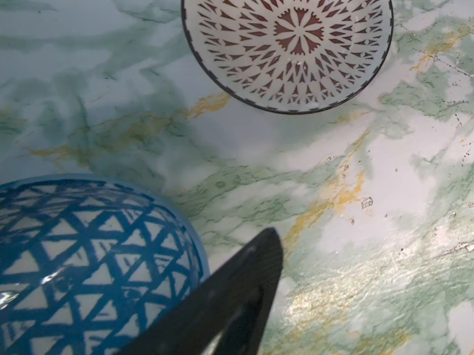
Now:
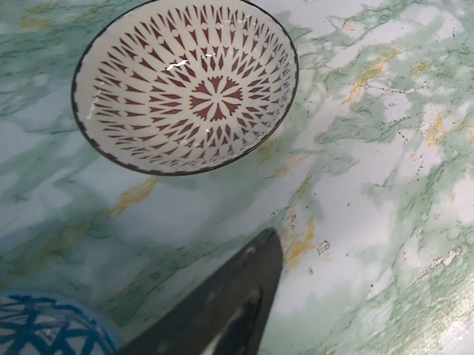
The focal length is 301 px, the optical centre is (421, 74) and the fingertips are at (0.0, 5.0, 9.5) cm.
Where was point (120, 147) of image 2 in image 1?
[217, 64]
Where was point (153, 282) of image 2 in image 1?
[218, 189]
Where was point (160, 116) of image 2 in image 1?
[247, 35]
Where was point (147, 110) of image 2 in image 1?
[236, 27]
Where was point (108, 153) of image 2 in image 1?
[209, 70]
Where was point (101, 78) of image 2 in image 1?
out of view
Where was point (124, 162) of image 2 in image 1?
[221, 82]
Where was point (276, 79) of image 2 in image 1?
[361, 30]
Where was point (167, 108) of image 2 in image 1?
[254, 29]
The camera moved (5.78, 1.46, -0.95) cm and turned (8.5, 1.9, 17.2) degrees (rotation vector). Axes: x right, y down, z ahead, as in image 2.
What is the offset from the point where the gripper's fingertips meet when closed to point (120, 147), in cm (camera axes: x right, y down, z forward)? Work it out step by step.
Same point in image 1: (217, 64)
Lens distortion: small
Corrected for the turn = (217, 64) rotated by (-8.5, -1.9, -17.2) degrees = (211, 174)
Disparity in x = 211 − 120 = 91 px
Pixels from centre = 211 − 421 = -210 px
Depth = (focal length × move right − pixels from centre × move ahead) / disparity = (301 × 5.78 − (-210) × (-0.95)) / 91 = (1739.78 − 199.5) / 91 = 1540.28 / 91 = 16.9 cm
Right of the camera ≈ -17.0 cm
Down from the camera ≈ 3.9 cm
Offset = (right, down, depth) − fingertips = (-17.0, 3.9, 16.9) − (0.0, 5.0, 9.5) = (-17.0, -1.1, 7.4) cm
Would the fingertips close on that exact spot? no
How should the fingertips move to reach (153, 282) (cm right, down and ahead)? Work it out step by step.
Same point in image 1: (218, 189)
Lens distortion: small
Corrected for the turn = (218, 189) rotated by (-8.5, -1.9, -17.2) degrees = (240, 311)
Disparity in x = 240 − 153 = 87 px
Pixels from centre = 240 − 421 = -181 px
Depth = (focal length × move right − pixels from centre × move ahead) / disparity = (301 × 5.78 − (-181) × (-0.95)) / 87 = (1739.78 − 171.95) / 87 = 1567.83 / 87 = 18.0 cm
Right of the camera ≈ -16.1 cm
Down from the camera ≈ 11.7 cm
Offset = (right, down, depth) − fingertips = (-16.1, 11.7, 18.0) − (0.0, 5.0, 9.5) = (-16.1, 6.7, 8.5) cm
Would the fingertips close on that exact spot? no
